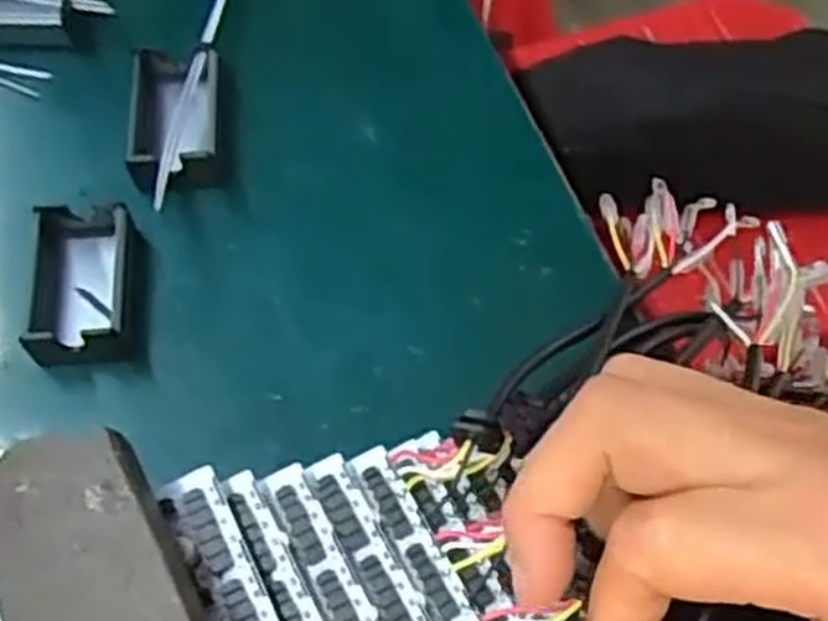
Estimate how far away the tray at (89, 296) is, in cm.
31.9
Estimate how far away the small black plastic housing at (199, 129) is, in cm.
34.7
